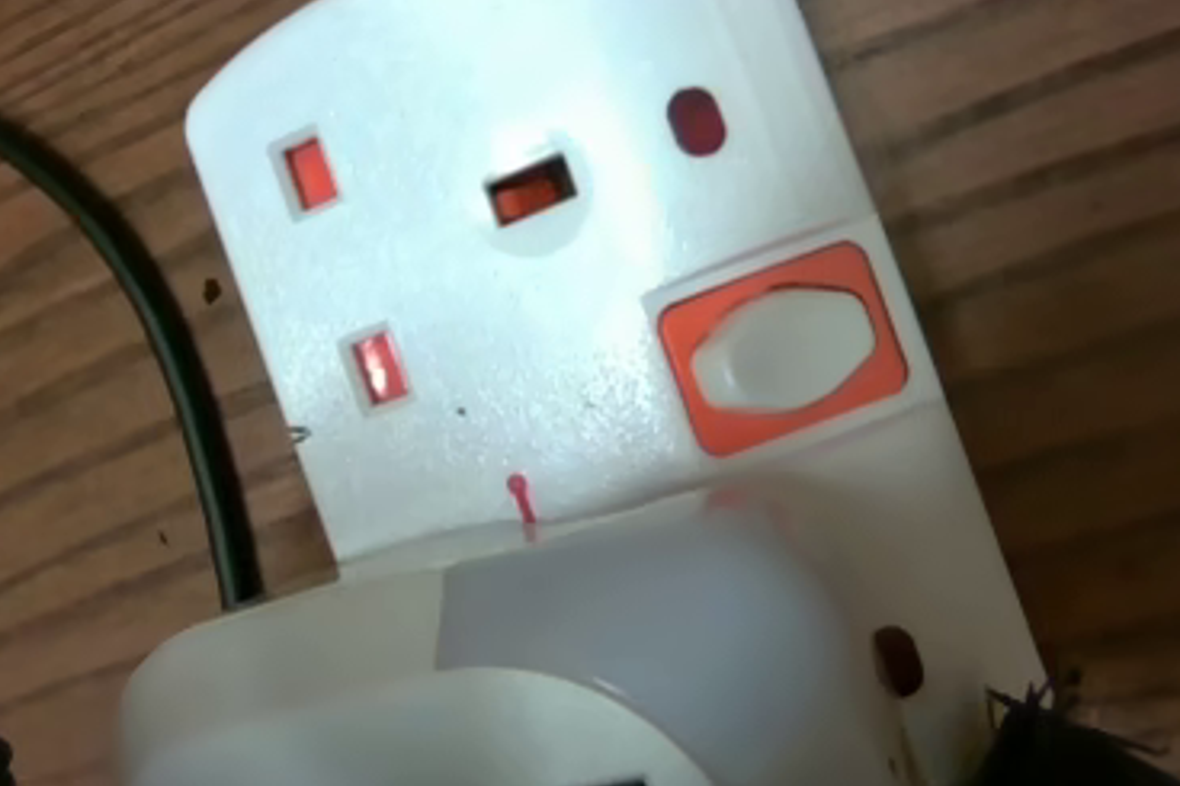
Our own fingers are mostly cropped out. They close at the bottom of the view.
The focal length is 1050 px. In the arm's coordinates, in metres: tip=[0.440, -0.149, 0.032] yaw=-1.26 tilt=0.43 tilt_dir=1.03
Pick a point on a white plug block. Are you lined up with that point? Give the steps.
White plug block: pixel (524, 736)
Where the gripper would land: (478, 759)
Gap right in the picture ≈ 0.009 m
Gap up in the picture ≈ 0.011 m
Picture right, in the arm's axes = (cos(yaw), sin(yaw)) = (cos(-1.26), sin(-1.26)) = (0.306, -0.952)
Picture up, in the arm's axes = (-sin(yaw), cos(yaw)) = (0.952, 0.306)
Move = gap right · picture right + gap up · picture up = 0.009 · (0.306, -0.952) + 0.011 · (0.952, 0.306) = (0.013, -0.005) m
New position = tip + move = (0.440, -0.149) + (0.013, -0.005) = (0.453, -0.154) m
Length of the move = √(0.013² + (-0.005)²) = 0.014 m
Lined up (within 0.02 m)? 0.014 < 0.02, so yes
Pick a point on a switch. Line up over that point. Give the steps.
Switch: pixel (777, 354)
Where the gripper would land: (478, 759)
Gap right in the picture ≈ 0.025 m
Gap up in the picture ≈ 0.036 m
Picture right, in the arm's axes = (cos(yaw), sin(yaw)) = (cos(-1.26), sin(-1.26)) = (0.306, -0.952)
Picture up, in the arm's axes = (-sin(yaw), cos(yaw)) = (0.952, 0.306)
Move = gap right · picture right + gap up · picture up = 0.025 · (0.306, -0.952) + 0.036 · (0.952, 0.306) = (0.042, -0.013) m
New position = tip + move = (0.440, -0.149) + (0.042, -0.013) = (0.482, -0.162) m
Length of the move = √(0.042² + (-0.013)²) = 0.044 m
Lined up before the move (within 0.02 m)? 0.044 ≥ 0.02, so no
